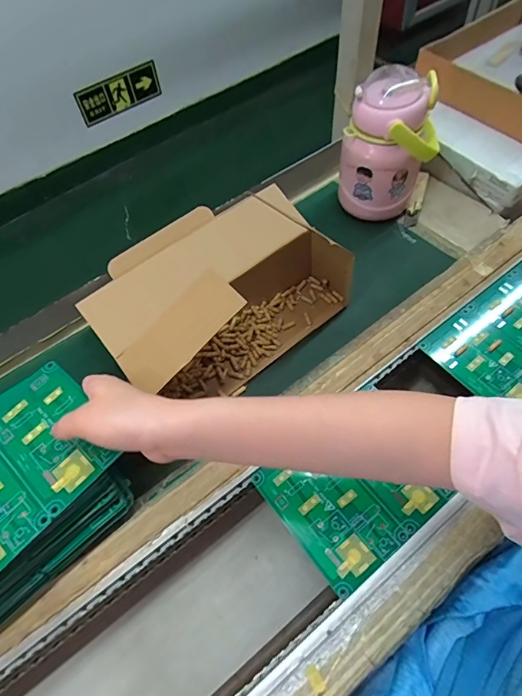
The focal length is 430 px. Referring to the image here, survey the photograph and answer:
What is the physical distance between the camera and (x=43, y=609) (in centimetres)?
37.2

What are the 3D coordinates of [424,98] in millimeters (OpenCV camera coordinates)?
(182, -277, 477)

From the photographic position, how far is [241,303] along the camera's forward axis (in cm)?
38.5

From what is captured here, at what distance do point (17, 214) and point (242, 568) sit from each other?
1.736 meters

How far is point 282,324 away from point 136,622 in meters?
0.366

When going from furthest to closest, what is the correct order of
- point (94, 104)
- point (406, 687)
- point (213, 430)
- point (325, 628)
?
point (94, 104) > point (406, 687) > point (325, 628) > point (213, 430)

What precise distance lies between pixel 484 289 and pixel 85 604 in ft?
1.755

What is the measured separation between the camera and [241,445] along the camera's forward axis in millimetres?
315

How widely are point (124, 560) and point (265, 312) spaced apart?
293 millimetres

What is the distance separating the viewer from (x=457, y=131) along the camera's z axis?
632mm

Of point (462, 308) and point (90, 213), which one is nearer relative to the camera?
point (462, 308)

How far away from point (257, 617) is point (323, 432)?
0.289m

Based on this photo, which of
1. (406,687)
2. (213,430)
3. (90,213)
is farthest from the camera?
(90,213)

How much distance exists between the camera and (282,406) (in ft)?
1.022

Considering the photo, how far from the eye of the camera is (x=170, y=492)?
0.420 metres

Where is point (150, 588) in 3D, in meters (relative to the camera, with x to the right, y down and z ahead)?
(-0.124, 0.268, 0.479)

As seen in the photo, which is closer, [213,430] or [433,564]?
[213,430]

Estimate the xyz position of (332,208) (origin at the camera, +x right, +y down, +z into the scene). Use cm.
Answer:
(10.0, -19.4, 59.8)

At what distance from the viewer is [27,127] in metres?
1.759

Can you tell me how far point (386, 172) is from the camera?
51.2cm

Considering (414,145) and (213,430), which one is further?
(414,145)

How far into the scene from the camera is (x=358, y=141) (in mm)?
511

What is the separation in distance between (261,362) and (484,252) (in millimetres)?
309
